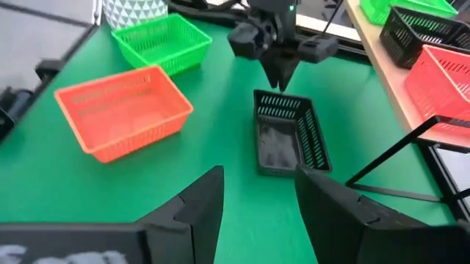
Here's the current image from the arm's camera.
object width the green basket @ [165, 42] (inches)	6
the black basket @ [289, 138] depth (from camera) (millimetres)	428
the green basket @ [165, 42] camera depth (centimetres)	51
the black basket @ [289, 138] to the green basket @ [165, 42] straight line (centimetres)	33
